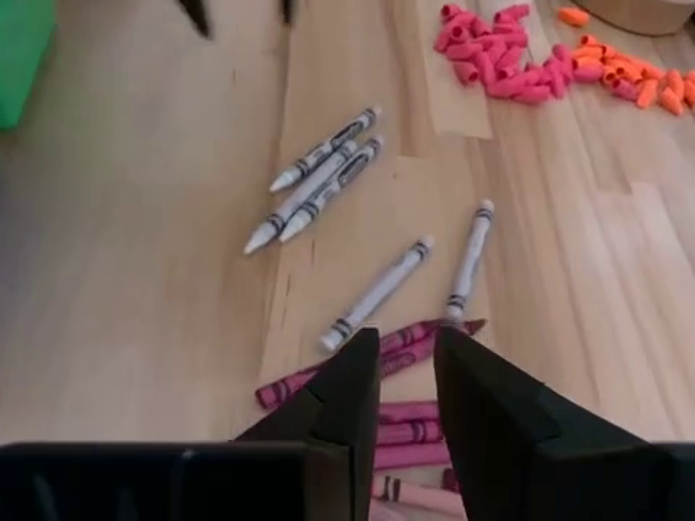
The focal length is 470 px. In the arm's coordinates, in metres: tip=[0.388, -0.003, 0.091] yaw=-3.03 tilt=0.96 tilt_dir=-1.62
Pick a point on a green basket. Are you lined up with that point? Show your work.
Green basket: at (2, 28)
Going straight down, the gripper lands at: (340, 440)
Gap right in the picture: about -0.154 m
Gap up in the picture: about 0.136 m
Picture right, in the arm's axes = (cos(yaw), sin(yaw)) = (cos(-3.03), sin(-3.03)) = (-0.994, -0.111)
Picture up, in the arm's axes = (-sin(yaw), cos(yaw)) = (0.111, -0.994)
Move = gap right * picture right + gap up * picture up = -0.154 * (-0.994, -0.111) + 0.136 * (0.111, -0.994) = (0.168, -0.118) m
Goal = tip + move = (0.388, -0.003) + (0.168, -0.118) = (0.556, -0.121) m
Length of the move = sqrt(0.168^2 + (-0.118)^2) = 0.205 m
Lined up (within 0.02 m)? 0.205 >= 0.02, so no
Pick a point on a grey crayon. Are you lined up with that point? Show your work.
Grey crayon: at (304, 165)
Going straight down, the gripper lands at: (340, 440)
Gap right in the picture: about -0.027 m
Gap up in the picture: about 0.136 m
Picture right, in the arm's axes = (cos(yaw), sin(yaw)) = (cos(-3.03), sin(-3.03)) = (-0.994, -0.111)
Picture up, in the arm's axes = (-sin(yaw), cos(yaw)) = (0.111, -0.994)
Move = gap right * picture right + gap up * picture up = -0.027 * (-0.994, -0.111) + 0.136 * (0.111, -0.994) = (0.042, -0.132) m
Goal = tip + move = (0.388, -0.003) + (0.042, -0.132) = (0.430, -0.135) m
Length of the move = sqrt(0.042^2 + (-0.132)^2) = 0.139 m
Lined up (within 0.02 m)? 0.139 >= 0.02, so no
